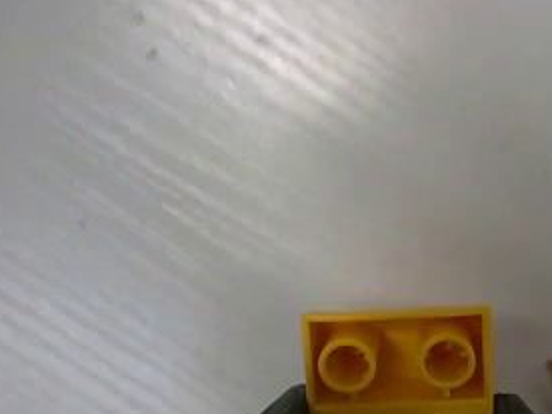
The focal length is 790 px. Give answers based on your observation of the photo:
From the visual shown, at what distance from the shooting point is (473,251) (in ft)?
0.534

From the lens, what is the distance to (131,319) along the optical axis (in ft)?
0.571

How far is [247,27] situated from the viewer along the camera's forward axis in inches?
6.49

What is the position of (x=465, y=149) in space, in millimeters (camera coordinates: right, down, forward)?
(39, -12, 161)

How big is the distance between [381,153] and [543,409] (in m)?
0.067

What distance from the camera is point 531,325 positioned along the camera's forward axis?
16.3 centimetres

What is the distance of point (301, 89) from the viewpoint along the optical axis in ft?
0.540

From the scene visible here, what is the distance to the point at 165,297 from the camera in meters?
0.173

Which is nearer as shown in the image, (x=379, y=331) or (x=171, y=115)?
(x=379, y=331)

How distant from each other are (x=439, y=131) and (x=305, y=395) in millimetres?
62

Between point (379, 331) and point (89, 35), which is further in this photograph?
point (89, 35)

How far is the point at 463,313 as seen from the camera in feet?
0.413

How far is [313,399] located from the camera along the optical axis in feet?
0.426

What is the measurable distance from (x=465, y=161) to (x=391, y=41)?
2.8 centimetres

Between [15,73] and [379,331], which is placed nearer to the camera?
[379,331]

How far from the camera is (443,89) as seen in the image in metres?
0.160

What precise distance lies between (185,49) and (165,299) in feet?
0.168

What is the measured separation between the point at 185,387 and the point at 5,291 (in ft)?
0.137

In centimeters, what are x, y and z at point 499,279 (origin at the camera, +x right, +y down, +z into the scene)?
(4.7, 1.5, 16.3)

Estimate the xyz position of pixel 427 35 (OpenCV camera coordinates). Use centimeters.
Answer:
(3.0, -3.4, 16.0)
